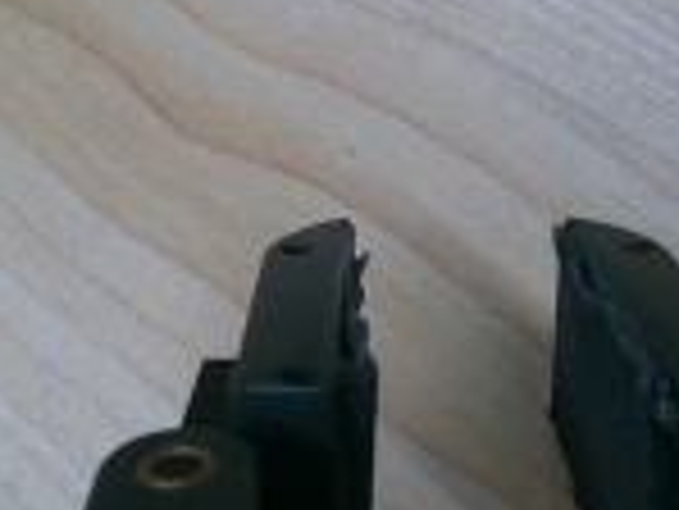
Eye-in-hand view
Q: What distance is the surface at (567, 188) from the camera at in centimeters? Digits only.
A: 13
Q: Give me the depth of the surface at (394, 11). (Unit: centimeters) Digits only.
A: 14
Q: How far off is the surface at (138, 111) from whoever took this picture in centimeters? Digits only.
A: 14
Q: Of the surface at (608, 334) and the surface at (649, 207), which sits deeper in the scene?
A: surface at (649, 207)
